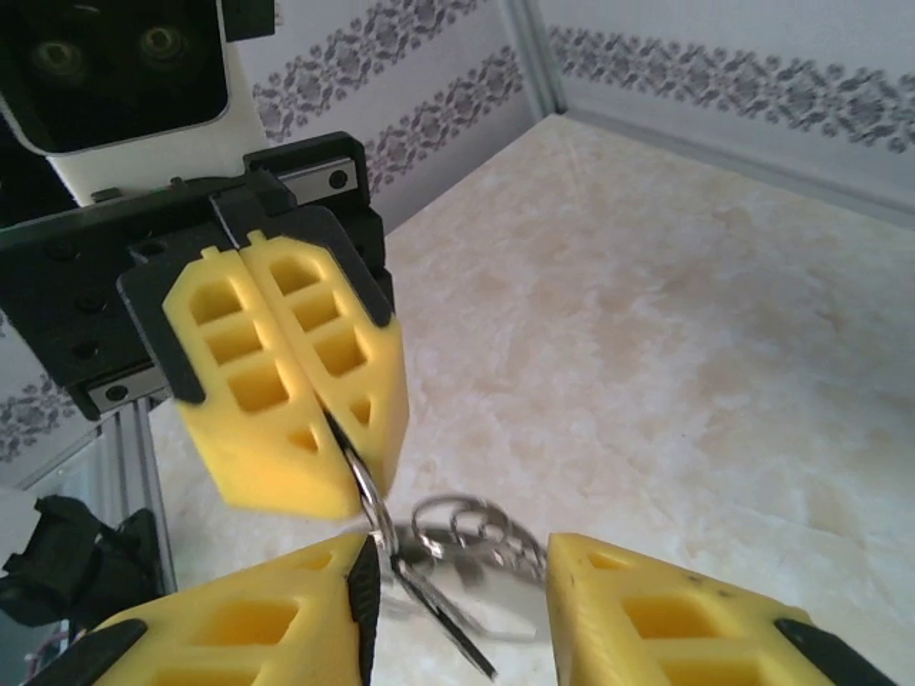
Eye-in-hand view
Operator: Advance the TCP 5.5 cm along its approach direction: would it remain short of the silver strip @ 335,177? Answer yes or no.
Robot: yes
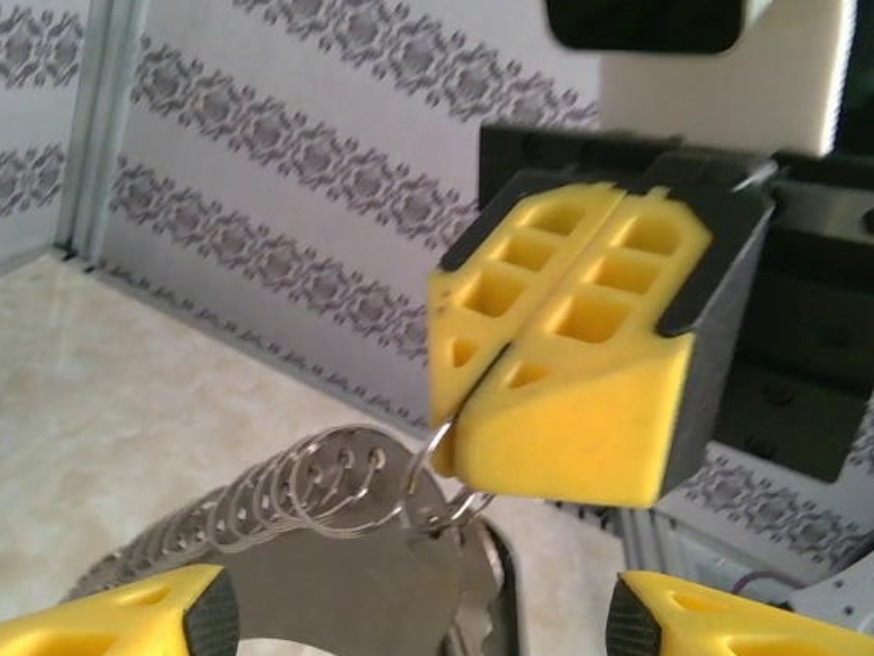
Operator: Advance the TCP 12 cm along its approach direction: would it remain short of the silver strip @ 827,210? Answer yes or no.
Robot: no
